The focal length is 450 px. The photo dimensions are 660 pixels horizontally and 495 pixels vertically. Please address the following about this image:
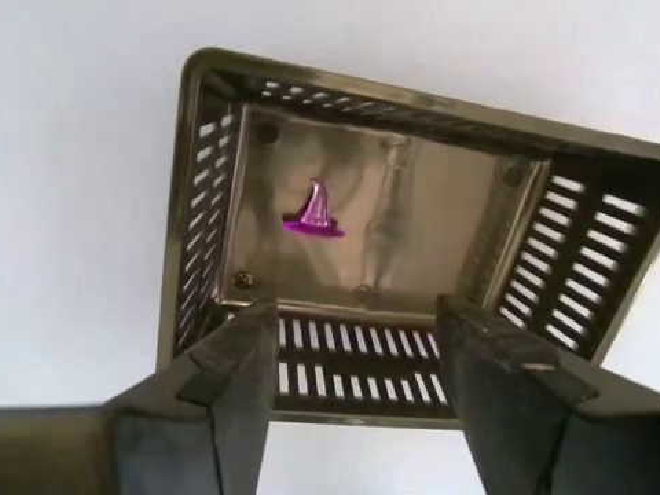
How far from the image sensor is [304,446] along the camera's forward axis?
22.0cm

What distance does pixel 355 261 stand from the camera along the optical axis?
0.610 feet

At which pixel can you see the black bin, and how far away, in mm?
[428,235], 187 mm

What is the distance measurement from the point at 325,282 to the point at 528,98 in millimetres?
109

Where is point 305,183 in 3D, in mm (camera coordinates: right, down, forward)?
(-9, -24, 171)

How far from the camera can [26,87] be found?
0.483 feet

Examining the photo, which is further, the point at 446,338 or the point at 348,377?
the point at 348,377

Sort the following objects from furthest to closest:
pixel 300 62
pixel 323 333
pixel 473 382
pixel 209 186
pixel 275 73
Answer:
pixel 323 333 → pixel 300 62 → pixel 209 186 → pixel 275 73 → pixel 473 382

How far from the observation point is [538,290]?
0.185m

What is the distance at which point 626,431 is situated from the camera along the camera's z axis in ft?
0.167

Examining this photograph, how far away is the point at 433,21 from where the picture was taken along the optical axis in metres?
0.161

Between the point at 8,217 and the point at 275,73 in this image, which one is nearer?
the point at 275,73

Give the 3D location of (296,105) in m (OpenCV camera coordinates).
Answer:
(-0.012, -0.048, 0.152)

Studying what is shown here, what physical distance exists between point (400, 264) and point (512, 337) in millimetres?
110

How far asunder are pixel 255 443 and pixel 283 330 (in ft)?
0.330

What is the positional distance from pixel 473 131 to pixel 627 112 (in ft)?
0.287

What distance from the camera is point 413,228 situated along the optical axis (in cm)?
18.5

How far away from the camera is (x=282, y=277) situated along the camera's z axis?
0.184m
